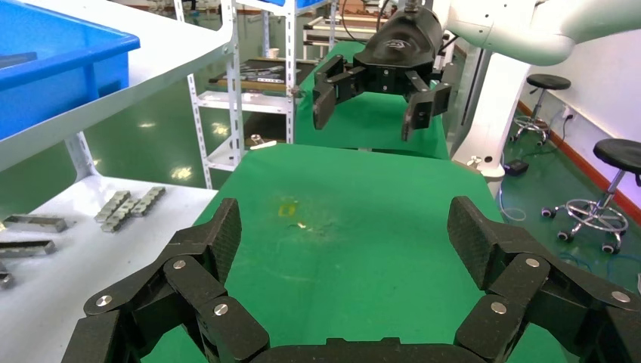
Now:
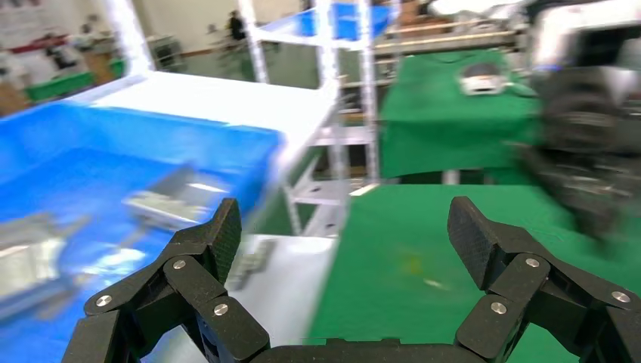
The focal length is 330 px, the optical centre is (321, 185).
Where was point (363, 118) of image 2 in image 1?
[286, 88]
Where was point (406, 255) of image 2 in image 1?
[284, 196]
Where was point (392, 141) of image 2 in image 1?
[312, 113]
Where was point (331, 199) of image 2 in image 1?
hidden
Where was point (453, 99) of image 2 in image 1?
hidden
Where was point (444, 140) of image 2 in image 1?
[360, 116]
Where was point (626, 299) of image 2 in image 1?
on the gripper
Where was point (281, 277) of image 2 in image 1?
[166, 221]
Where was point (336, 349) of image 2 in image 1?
on the gripper
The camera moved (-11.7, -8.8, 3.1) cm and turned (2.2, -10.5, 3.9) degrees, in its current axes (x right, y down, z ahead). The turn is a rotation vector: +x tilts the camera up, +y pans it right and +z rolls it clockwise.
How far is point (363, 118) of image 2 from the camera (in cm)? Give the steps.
Same point in image 1: (286, 88)
Lens distortion: small
Without the rotation = (286, 88) rotated by (-2.2, 10.5, -3.9) degrees = (341, 103)
Parallax in x = 341 - 363 = -22 px
Pixels from centre = 341 - 321 = 20 px
Depth = (focal length * move right - pixels from centre * move ahead) / parallax = (330 * (-11.7) - 20 * 3.1) / (-22) = (-3861 - 62) / (-22) = -3923 / (-22) = 178.3 cm
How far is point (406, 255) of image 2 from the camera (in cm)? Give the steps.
Same point in image 1: (284, 196)
Lens distortion: small
Without the rotation = (284, 196) rotated by (-2.2, 10.5, -3.9) degrees = (346, 209)
Parallax in x = 346 - 406 = -60 px
Pixels from centre = 346 - 321 = 25 px
Depth = (focal length * move right - pixels from centre * move ahead) / parallax = (330 * (-11.7) - 25 * 3.1) / (-60) = (-3861 - 77.5) / (-60) = -3938.5 / (-60) = 65.6 cm
